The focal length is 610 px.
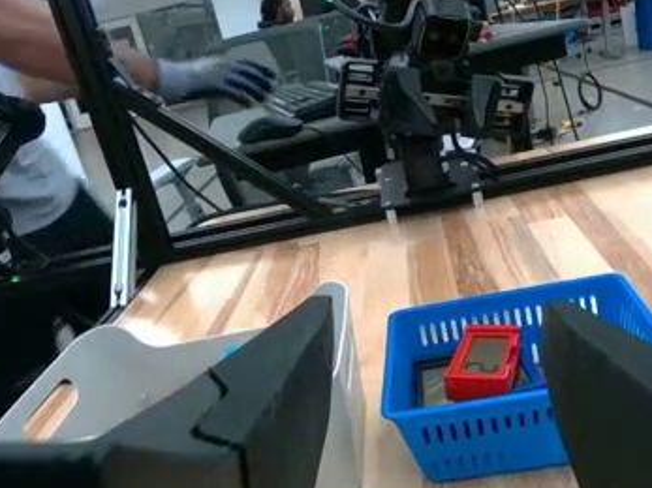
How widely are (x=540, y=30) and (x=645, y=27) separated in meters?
3.81

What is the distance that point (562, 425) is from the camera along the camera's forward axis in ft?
0.31

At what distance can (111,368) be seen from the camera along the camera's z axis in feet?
1.48

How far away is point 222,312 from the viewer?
629 mm

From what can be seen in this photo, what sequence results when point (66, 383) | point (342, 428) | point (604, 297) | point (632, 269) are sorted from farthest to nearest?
point (632, 269) → point (66, 383) → point (604, 297) → point (342, 428)

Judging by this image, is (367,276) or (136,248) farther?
(136,248)

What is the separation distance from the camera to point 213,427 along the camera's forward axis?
0.207ft

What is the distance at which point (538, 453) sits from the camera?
315 mm

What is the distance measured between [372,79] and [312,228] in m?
0.27

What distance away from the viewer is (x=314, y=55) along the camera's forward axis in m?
2.08

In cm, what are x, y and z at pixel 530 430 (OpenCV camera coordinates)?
(10.5, 9.6, 30.7)

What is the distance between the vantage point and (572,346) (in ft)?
0.29

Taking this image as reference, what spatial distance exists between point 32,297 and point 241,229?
1.040 feet

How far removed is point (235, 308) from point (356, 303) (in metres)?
0.13

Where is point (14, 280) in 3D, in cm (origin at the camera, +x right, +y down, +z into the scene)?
(-41.5, 4.8, 85.5)

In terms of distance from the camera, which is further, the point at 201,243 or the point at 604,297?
the point at 201,243

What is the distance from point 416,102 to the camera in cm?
51.4

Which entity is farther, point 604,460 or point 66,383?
point 66,383

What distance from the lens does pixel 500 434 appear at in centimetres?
30.9

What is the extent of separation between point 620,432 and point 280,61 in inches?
85.70

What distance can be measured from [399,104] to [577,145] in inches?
16.22

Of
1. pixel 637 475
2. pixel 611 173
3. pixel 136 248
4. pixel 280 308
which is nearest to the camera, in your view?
pixel 637 475

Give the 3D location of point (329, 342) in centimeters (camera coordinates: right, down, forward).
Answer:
(0.1, 1.5, 9.6)
